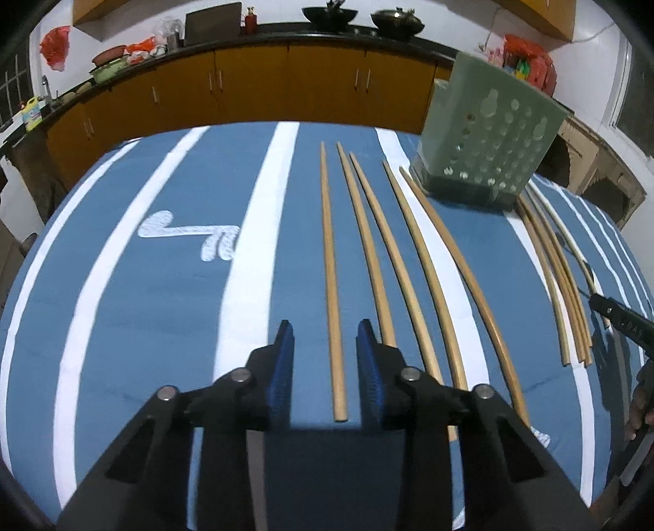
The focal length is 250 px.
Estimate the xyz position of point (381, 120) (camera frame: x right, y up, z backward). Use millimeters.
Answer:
(303, 809, -1199)

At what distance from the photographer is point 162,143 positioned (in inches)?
10.40

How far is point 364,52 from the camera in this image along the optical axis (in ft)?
2.872

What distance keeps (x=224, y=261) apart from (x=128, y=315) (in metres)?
0.078

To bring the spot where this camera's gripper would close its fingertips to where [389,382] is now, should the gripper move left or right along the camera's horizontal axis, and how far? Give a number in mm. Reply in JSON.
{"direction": "right", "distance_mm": 21}

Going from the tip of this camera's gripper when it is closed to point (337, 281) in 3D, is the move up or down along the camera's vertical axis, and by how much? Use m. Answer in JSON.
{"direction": "up", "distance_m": 0.026}

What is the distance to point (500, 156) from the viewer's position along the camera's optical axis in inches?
6.93

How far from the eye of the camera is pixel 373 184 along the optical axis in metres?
0.223

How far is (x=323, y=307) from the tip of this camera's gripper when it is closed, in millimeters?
17

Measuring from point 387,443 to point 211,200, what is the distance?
215 mm

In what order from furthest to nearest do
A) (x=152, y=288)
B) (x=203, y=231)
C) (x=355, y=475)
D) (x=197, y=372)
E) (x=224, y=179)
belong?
(x=224, y=179) → (x=203, y=231) → (x=152, y=288) → (x=197, y=372) → (x=355, y=475)

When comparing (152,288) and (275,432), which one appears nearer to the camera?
(275,432)

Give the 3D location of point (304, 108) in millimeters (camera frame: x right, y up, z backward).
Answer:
(-117, 839, -1145)

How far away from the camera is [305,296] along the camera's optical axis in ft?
0.481

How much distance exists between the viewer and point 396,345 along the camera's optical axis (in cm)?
12.8

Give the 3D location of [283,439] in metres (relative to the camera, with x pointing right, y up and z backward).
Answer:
(-0.021, -0.082, -0.097)

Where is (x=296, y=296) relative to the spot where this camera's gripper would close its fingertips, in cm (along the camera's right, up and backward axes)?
(-1.7, 1.7, -1.6)

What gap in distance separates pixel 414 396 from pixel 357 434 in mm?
55

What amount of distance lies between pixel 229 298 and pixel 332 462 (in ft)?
0.352

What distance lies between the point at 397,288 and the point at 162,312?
150 millimetres

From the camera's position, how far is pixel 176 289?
14.0 centimetres

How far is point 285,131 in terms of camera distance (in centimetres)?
28.1

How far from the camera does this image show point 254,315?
0.136 m

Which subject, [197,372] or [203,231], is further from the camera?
[203,231]

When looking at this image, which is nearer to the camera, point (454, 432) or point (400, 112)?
point (454, 432)

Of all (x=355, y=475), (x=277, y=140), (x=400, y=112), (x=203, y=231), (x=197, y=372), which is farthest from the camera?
(x=400, y=112)

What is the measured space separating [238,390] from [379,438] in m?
0.077
